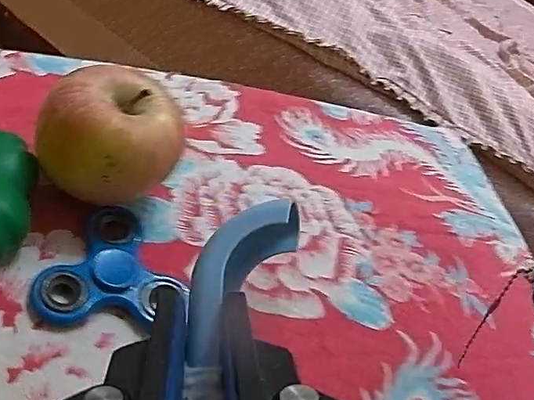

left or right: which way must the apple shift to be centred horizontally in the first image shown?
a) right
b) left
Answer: a
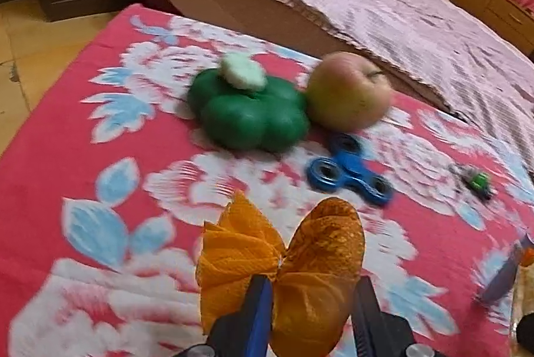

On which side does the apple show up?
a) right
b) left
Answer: a
